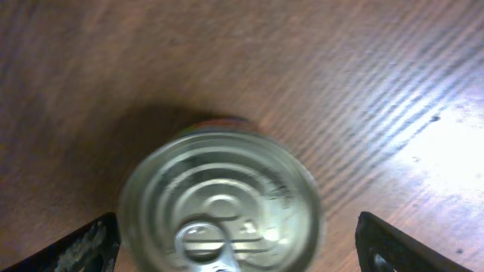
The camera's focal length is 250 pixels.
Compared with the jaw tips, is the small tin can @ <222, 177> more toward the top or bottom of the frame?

top

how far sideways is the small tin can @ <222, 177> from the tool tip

left 0.6 centimeters

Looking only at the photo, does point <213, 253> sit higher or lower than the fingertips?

lower

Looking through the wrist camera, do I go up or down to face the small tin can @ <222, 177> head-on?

up

